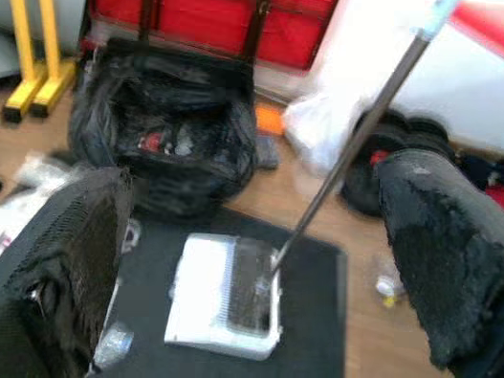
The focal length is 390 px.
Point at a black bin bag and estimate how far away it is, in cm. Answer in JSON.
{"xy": [168, 114], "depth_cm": 117.1}
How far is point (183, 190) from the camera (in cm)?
100.9
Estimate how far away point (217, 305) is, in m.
0.865
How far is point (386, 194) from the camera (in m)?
0.094
